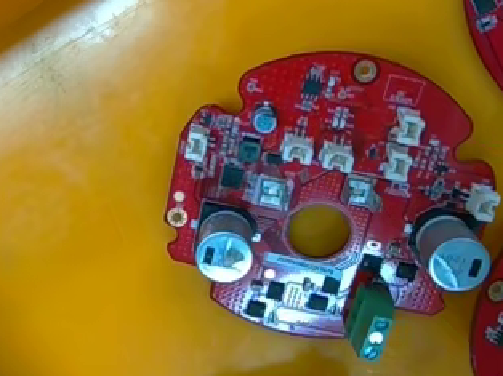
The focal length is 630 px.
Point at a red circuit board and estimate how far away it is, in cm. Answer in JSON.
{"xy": [311, 103], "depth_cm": 17.5}
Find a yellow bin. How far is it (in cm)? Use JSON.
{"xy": [7, 26], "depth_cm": 19.2}
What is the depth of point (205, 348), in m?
0.203
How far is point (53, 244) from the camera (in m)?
0.201
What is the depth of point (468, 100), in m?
0.184
